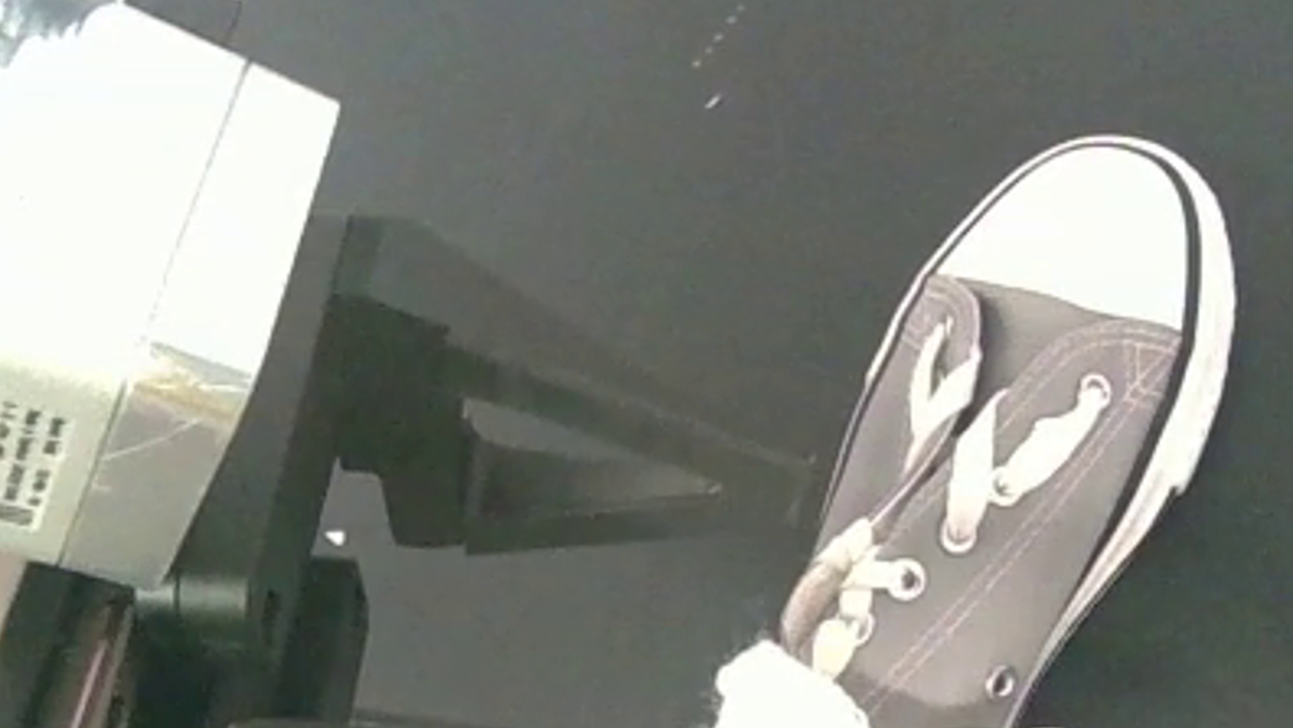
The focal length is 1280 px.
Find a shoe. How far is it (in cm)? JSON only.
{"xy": [1046, 373], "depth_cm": 30.5}
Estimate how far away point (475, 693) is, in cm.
39.5
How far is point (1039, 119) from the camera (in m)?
0.40
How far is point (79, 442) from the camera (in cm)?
13.0
